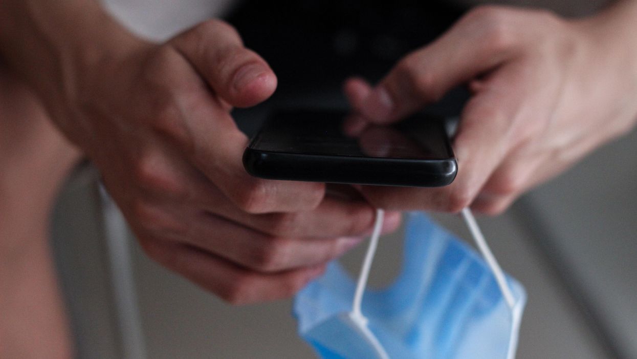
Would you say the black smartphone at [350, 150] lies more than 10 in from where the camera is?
yes
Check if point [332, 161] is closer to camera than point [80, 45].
yes
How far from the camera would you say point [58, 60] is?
The camera is 16.1 in from point [58, 60].
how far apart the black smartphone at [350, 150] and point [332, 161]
Close to 1.0 in.
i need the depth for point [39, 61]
Somewhere near 16.6 in.
